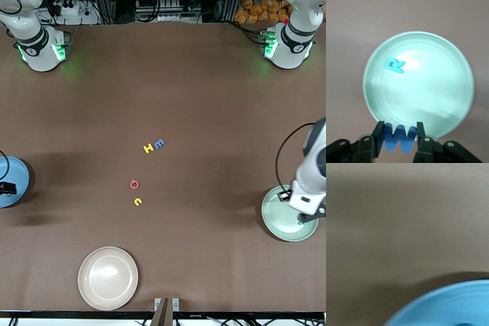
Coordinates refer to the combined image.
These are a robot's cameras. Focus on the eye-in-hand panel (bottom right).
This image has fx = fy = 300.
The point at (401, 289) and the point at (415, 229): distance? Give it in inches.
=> 2 in
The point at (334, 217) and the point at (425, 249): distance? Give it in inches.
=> 3 in
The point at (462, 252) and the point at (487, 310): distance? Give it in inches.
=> 2 in
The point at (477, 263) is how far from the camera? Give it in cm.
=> 23 cm
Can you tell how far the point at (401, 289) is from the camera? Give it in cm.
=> 24 cm
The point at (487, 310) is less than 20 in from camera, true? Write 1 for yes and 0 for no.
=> 1
